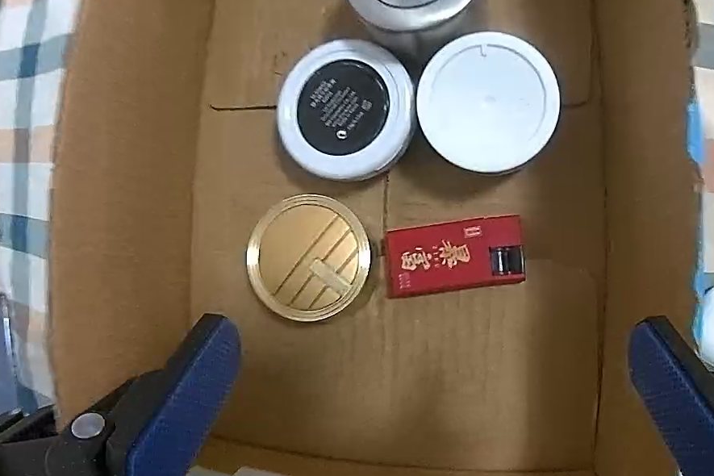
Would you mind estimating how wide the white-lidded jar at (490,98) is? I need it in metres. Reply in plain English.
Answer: The real width of the white-lidded jar at (490,98) is roughly 0.066 metres.
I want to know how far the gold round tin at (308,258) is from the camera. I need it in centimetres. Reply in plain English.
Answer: The camera sees the gold round tin at (308,258) at a depth of 23.3 centimetres.
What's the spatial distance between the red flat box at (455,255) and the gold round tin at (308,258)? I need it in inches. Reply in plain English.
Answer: The distance from the red flat box at (455,255) to the gold round tin at (308,258) is 2.8 inches.
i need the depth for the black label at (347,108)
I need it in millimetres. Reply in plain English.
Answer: From the viewpoint of this photo, the black label at (347,108) is 243 millimetres away.
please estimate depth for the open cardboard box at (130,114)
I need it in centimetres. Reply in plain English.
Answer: From where the picture was taken, the open cardboard box at (130,114) is about 21.7 centimetres away.
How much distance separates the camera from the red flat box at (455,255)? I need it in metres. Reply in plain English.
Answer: From the viewpoint of this photo, the red flat box at (455,255) is 0.244 metres away.
